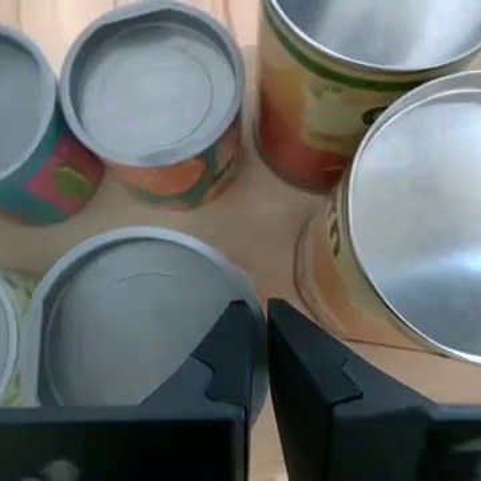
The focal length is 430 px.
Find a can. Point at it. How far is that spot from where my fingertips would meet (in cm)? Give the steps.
Where the fingertips would meet: pixel (258, 320), depth: about 11.0 cm
Can: pixel (152, 79), depth: about 15.5 cm
Forward = object depth - fingertip depth = 15.5 - 11.0 = 4.5 cm
Right of the fingertips: about -3.3 cm
Down from the fingertips: about -7.8 cm
Total distance = sqrt(forward^2 + right^2 + down^2) = sqrt(4.5^2 + (-3.3)^2 + (-7.8)^2) = 9.6 cm
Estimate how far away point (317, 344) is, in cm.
7.9
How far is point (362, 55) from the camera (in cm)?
10.2
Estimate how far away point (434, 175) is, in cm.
9.6
